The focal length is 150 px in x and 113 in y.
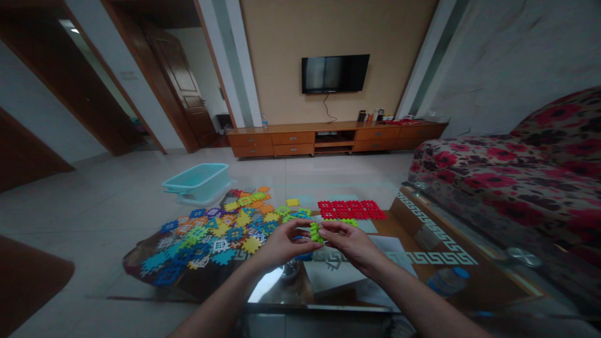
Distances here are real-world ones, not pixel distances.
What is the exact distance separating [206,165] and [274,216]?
1.695 ft

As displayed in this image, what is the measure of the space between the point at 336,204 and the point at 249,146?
1.57 meters

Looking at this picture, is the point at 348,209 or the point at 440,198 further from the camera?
the point at 440,198

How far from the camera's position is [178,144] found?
2376 mm

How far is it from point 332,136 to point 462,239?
200.4 cm

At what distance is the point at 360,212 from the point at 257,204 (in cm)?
39.4

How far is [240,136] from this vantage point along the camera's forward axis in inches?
71.27

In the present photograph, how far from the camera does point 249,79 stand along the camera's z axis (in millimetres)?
1697

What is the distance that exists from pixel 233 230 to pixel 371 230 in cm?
44.9

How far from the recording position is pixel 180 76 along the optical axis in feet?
6.77

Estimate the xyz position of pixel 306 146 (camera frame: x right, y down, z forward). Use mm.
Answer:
(70, -381, 1943)

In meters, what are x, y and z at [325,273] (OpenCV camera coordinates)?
(0.088, 0.489, 0.542)

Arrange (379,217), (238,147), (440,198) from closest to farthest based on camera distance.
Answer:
(379,217)
(440,198)
(238,147)

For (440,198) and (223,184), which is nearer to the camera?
(223,184)

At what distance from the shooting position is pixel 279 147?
1925 mm

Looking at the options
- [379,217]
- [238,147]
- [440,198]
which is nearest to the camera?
[379,217]

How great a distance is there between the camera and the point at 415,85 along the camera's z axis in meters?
1.87

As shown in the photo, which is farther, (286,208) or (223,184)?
(223,184)

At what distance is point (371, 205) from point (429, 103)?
7.279 feet

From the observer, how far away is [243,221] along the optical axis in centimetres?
52.8

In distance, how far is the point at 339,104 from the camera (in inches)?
79.26

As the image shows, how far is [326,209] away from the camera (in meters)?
0.58

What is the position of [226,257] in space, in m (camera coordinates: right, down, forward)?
(-0.209, 0.329, 0.410)
